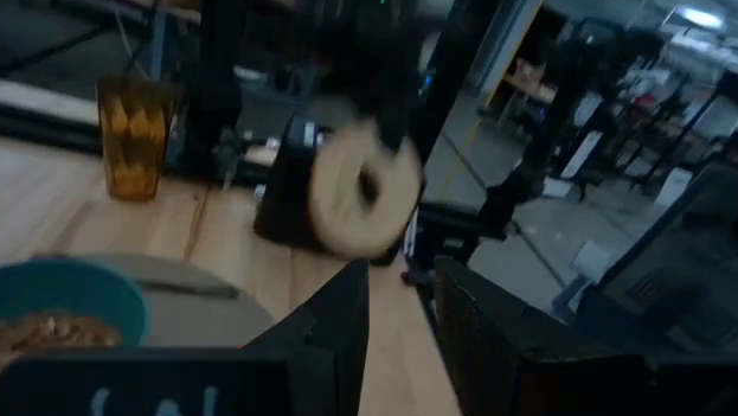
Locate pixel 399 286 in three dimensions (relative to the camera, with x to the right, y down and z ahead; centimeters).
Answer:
(4.9, 12.3, 60.2)

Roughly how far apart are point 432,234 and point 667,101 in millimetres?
4210

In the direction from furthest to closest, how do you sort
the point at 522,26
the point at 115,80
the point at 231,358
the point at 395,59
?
the point at 522,26 > the point at 115,80 > the point at 395,59 > the point at 231,358

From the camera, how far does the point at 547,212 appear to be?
3.58 meters

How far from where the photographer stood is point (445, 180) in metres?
3.32

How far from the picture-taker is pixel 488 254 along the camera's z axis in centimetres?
256.2

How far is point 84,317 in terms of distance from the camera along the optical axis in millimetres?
349

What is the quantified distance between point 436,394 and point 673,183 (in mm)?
4569

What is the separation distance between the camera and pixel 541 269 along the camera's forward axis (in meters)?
2.64

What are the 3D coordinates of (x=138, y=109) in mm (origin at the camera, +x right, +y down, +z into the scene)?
(-297, -126, 493)

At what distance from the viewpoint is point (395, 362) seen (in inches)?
18.69

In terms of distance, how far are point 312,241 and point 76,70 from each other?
2975mm

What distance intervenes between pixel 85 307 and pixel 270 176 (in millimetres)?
269

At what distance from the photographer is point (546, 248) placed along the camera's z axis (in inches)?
116.01

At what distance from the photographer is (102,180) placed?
56.0 cm

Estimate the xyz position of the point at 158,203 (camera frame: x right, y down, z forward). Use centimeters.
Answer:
(-30.9, -0.7, 56.1)

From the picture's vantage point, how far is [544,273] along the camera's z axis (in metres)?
2.61

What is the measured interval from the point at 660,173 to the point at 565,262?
6.544 ft

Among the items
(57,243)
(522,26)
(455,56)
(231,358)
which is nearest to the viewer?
(231,358)

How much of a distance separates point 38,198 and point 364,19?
477 mm

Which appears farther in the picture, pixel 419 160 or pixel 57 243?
pixel 419 160

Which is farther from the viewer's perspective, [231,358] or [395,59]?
[395,59]

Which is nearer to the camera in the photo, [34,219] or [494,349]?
[494,349]
